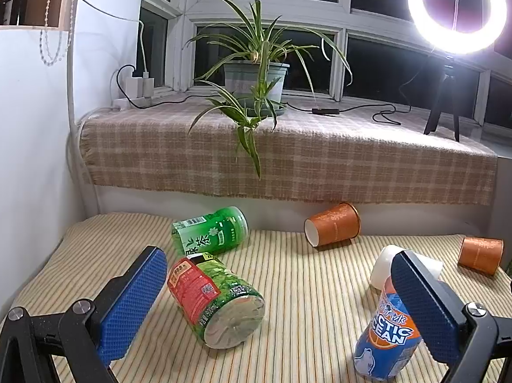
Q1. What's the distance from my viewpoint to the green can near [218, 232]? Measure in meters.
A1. approximately 0.409 m

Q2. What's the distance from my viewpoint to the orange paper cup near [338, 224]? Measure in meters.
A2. approximately 0.452 m

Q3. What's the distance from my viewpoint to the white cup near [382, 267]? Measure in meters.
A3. approximately 0.343 m

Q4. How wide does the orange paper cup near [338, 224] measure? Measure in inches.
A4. approximately 2.3 in

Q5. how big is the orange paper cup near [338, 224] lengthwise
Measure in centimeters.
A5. approximately 9.9 cm

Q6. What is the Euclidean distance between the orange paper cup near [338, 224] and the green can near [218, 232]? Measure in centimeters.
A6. approximately 20.1 cm

